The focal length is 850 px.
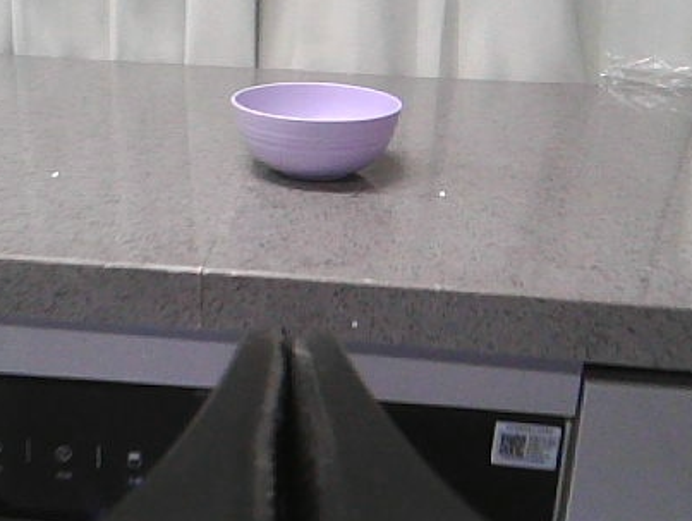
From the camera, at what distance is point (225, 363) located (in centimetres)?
52.4

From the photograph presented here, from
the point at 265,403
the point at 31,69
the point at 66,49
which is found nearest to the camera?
the point at 265,403

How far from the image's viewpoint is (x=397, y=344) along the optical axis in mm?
512

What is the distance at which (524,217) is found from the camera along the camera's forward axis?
0.602 meters

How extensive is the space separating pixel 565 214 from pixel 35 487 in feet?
1.319

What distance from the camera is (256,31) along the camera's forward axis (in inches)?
41.94

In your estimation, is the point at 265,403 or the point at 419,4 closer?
the point at 265,403

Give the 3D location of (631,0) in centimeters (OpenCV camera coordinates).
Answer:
(35.0, -32.0, 105.3)

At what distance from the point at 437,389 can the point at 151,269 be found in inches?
7.29

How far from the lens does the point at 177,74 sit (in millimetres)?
1002

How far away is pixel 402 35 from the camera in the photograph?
1.065 meters

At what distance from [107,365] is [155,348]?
0.113 ft

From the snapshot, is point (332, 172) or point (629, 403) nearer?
point (629, 403)

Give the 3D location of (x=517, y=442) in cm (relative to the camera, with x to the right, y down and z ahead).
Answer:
(10.4, 11.0, 54.4)

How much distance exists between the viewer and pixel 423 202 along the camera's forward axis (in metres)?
0.619

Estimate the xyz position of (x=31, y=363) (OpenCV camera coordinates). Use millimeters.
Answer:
(-194, 64, 526)

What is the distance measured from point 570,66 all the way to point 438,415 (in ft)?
2.183

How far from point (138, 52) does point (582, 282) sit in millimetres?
759

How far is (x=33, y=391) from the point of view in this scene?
534 mm

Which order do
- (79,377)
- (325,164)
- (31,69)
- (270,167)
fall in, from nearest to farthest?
(79,377) < (325,164) < (270,167) < (31,69)

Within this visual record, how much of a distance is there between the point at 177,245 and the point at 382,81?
0.562 metres

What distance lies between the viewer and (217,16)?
104.8 cm
